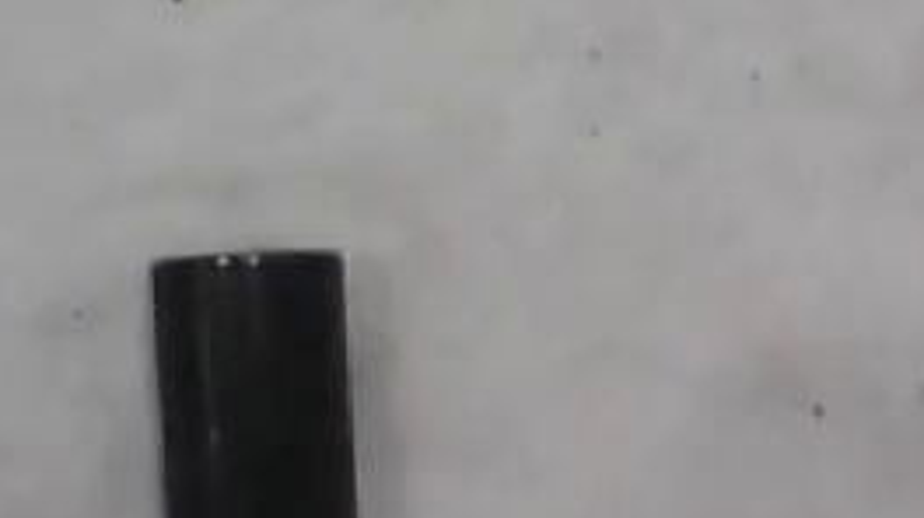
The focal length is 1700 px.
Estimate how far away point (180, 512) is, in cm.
16.0
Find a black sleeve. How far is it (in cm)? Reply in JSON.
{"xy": [253, 435], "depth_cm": 15.7}
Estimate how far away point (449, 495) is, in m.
0.17
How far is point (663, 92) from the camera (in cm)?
17.4
